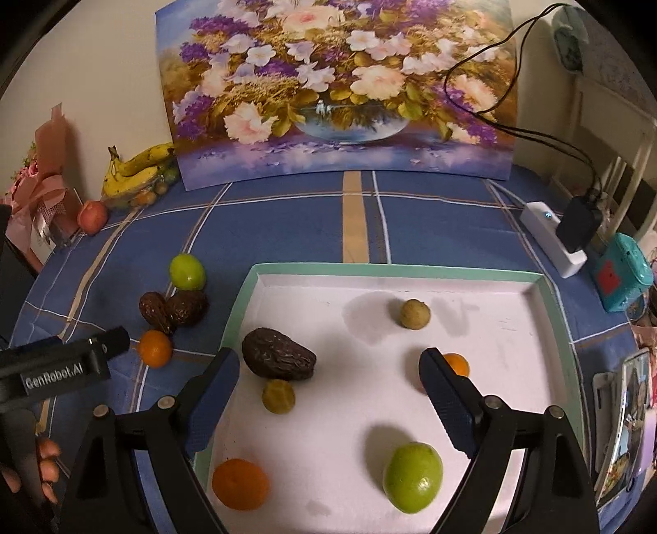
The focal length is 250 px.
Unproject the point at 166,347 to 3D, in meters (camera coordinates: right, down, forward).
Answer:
(-0.144, 0.059, 0.188)

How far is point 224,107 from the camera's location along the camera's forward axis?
0.961ft

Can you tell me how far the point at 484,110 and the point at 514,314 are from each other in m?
0.306

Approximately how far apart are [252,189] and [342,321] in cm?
25.7

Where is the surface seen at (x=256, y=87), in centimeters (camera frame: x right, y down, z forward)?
(-10.4, -28.3, 27.6)

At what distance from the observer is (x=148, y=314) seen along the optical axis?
7.94 inches

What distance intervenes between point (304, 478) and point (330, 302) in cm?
14.6

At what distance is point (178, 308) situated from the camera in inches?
7.97

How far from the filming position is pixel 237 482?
4.45 inches

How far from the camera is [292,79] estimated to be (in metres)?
0.268

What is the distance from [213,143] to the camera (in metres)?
0.333

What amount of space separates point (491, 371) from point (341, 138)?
1.133ft

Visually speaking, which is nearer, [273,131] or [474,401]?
[474,401]

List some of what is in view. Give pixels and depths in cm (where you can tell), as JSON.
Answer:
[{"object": "tray", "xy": [411, 271], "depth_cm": 20.6}, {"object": "small yellow-green fruit", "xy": [279, 397], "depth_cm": 15.4}, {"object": "large dark fruit", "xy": [278, 360], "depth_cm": 16.6}, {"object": "flower painting", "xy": [337, 90], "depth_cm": 27.8}, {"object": "small tan fruit", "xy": [416, 314], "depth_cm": 18.2}, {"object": "small orange", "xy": [457, 364]}]

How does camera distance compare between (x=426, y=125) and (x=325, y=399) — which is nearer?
(x=325, y=399)

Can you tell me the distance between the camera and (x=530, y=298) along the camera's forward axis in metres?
0.195

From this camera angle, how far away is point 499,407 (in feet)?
0.205

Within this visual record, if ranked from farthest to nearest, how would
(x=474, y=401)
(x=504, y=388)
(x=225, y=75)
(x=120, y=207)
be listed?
(x=120, y=207) → (x=225, y=75) → (x=504, y=388) → (x=474, y=401)
